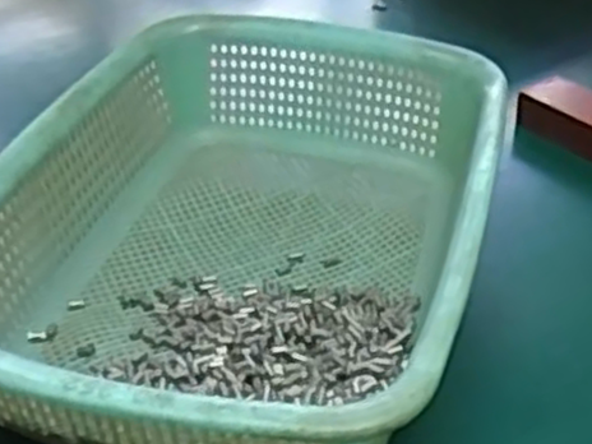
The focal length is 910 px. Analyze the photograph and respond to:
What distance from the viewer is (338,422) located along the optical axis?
0.994 feet

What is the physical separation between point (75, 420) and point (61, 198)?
14.3 centimetres

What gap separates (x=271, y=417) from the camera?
0.995ft

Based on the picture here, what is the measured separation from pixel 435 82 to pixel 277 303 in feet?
0.550

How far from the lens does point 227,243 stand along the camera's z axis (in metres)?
0.511

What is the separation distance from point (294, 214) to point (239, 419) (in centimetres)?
23.5

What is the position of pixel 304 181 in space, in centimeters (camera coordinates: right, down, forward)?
(0.5, -2.4, 54.7)

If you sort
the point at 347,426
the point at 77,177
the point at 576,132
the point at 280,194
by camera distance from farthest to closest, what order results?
the point at 576,132 > the point at 280,194 > the point at 77,177 > the point at 347,426

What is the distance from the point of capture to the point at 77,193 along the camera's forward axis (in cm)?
47.5

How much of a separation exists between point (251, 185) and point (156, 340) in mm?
143

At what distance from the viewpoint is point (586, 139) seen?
0.602 m

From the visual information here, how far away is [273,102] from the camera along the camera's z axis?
568 millimetres

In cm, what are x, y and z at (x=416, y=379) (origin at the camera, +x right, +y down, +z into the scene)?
(4.1, 5.3, 31.6)

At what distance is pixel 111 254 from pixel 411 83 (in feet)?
0.642

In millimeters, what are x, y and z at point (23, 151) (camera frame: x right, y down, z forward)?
(-128, -34, 439)

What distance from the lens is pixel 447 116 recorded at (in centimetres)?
53.0

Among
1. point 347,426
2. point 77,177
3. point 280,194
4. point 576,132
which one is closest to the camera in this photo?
point 347,426

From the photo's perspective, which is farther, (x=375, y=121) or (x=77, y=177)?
(x=375, y=121)

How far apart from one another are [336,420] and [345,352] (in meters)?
0.115

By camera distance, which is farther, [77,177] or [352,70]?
[352,70]

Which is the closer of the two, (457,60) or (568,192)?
(457,60)

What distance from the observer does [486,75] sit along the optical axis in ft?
1.594

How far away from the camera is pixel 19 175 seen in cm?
43.5
